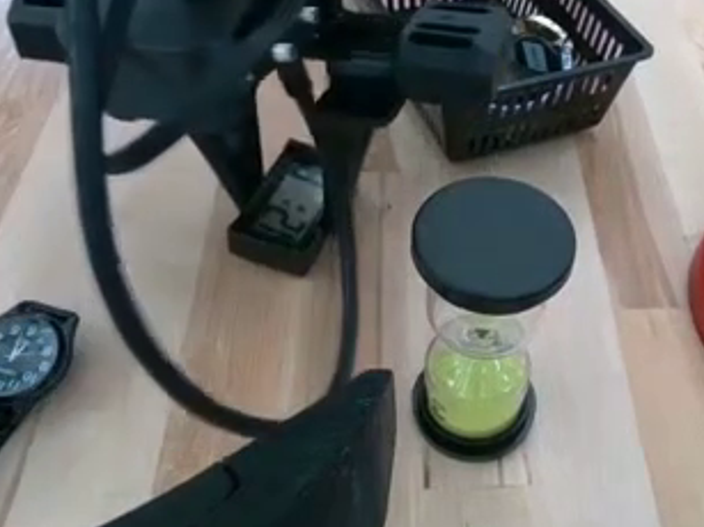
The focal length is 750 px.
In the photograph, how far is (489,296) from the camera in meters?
0.194

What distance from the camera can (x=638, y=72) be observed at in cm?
41.3

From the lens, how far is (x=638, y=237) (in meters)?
0.332

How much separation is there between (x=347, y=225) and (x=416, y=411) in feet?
0.270

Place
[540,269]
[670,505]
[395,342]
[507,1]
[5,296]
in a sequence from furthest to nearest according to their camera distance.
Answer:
1. [507,1]
2. [5,296]
3. [395,342]
4. [670,505]
5. [540,269]

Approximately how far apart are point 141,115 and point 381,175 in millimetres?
143

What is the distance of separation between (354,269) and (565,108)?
0.445ft

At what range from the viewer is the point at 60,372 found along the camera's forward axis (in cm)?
29.2

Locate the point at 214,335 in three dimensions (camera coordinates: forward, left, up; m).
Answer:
(0.311, 0.052, -0.029)

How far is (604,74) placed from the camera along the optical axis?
34.1cm

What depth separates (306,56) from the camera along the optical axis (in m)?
0.283

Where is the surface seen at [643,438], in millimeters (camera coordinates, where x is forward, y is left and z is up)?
(267, -109, -66)

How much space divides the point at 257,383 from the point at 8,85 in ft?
0.744

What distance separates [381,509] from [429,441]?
17.9 cm

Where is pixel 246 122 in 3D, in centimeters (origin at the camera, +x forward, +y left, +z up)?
(32.8, 4.2, 5.9)

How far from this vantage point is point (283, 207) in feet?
1.106

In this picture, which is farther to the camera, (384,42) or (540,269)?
(384,42)

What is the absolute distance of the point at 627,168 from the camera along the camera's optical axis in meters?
0.362

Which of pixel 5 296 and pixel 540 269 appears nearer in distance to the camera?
pixel 540 269

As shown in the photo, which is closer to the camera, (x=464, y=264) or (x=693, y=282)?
(x=464, y=264)

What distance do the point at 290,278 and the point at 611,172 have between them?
16.6 cm

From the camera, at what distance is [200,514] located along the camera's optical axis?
2.70 inches

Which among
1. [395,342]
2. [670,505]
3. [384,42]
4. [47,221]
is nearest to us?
[670,505]
